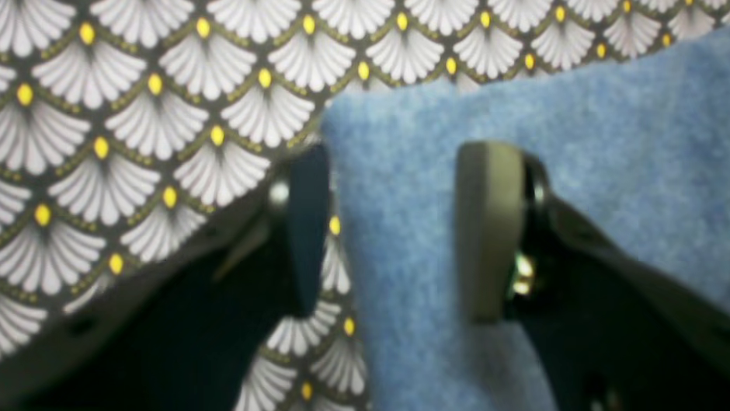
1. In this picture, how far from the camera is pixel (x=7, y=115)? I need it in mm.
The depth is 147 mm.
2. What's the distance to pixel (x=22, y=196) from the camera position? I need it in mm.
Maybe 147 mm.
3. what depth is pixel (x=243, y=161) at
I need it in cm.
Roughly 15.9 cm.
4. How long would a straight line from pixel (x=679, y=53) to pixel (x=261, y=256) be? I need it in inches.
Looks like 6.5 in.
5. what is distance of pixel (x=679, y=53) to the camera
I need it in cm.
Estimated at 14.6 cm.
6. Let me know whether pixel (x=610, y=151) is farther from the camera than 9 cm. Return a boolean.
true
